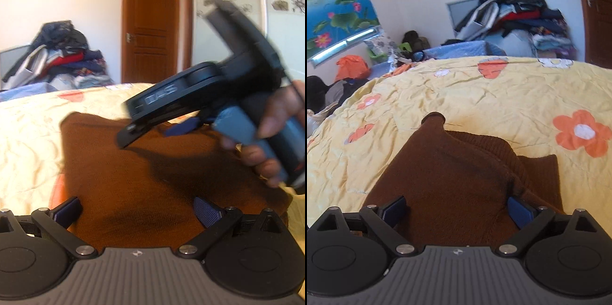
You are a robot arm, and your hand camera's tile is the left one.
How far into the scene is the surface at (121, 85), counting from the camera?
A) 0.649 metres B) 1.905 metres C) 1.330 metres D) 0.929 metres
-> A
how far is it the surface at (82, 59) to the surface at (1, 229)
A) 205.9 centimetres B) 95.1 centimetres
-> A
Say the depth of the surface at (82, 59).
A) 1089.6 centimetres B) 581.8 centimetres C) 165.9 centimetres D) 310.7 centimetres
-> C
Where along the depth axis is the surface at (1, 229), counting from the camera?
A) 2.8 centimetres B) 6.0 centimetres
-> B
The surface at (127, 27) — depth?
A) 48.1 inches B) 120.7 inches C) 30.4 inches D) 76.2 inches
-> D
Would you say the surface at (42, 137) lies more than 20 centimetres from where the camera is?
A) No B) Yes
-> B
